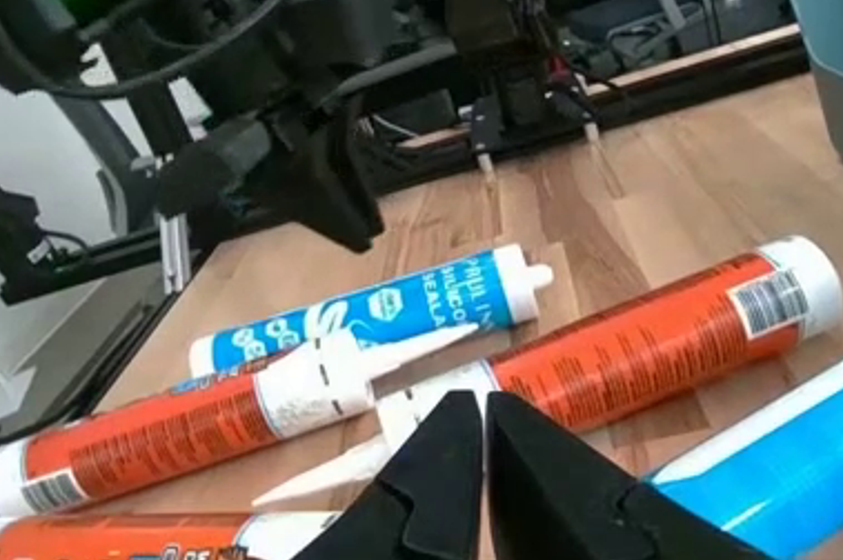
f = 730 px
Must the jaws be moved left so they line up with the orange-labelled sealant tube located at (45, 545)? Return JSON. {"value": true}
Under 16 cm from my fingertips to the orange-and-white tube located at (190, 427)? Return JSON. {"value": false}
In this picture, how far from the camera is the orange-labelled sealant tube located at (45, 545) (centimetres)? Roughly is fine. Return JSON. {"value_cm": 34}
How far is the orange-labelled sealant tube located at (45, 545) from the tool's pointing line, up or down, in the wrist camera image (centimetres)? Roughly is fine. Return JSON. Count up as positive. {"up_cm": -17}
